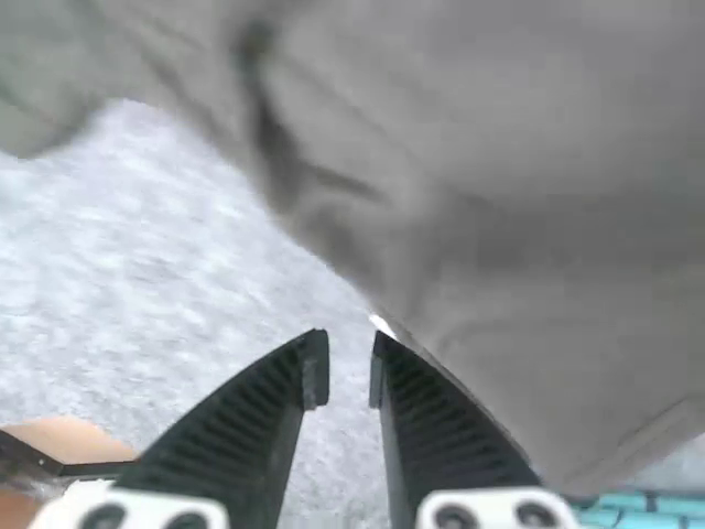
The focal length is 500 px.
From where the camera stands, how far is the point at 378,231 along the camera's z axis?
16.0 cm

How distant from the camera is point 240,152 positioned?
14.8 centimetres

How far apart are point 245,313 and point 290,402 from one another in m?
0.085

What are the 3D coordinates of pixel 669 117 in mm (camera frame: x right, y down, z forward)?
(80, -39, 130)

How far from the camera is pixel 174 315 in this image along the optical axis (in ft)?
0.620

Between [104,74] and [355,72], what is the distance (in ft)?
0.232

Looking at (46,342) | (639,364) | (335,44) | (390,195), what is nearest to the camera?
(335,44)

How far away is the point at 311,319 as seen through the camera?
18.4cm

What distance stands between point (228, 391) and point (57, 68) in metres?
0.106

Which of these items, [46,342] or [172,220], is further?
[46,342]

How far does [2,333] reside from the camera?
0.658 ft

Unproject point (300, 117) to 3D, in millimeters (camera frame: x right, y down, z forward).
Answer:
(-18, -42, 140)

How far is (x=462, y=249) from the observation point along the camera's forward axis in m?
0.160

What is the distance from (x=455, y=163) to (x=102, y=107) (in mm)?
103

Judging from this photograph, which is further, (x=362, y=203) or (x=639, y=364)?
(x=639, y=364)

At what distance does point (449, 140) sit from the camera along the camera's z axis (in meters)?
0.139

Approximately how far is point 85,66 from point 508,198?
0.413ft

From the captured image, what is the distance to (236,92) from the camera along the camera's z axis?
0.138 m

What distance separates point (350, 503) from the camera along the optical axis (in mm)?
228

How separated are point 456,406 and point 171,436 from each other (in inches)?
2.16

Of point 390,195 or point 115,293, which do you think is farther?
point 115,293

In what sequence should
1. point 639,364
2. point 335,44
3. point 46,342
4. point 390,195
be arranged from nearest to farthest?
point 335,44, point 390,195, point 639,364, point 46,342

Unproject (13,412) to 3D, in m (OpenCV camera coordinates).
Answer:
(-0.157, 0.066, 0.223)
